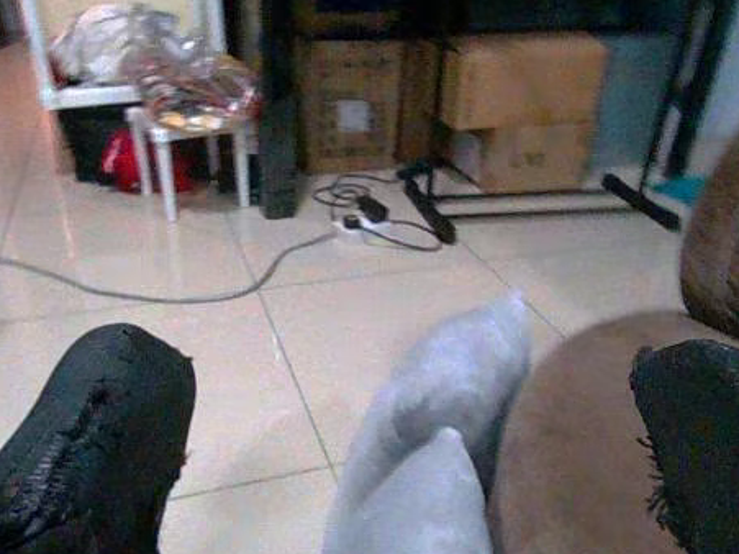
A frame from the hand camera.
The point at (x=56, y=530) from the point at (x=56, y=69), distance, in millimetres? 2075 millimetres
The point at (x=630, y=543) from the point at (x=54, y=449), distance, in millimetres? 417 millimetres
The point at (x=489, y=366) from the point at (x=510, y=413), distance, in millimetres? 51 millimetres
Determine whether the point at (x=510, y=413) is positioned at a distance of less than 1000 millimetres from the camera. yes
How much distance separates the camera from the point at (x=630, y=543), in millimetres? 403 millimetres
Ranking the point at (x=489, y=366) and the point at (x=56, y=530) by distance from the camera, which comes out farther? the point at (x=489, y=366)
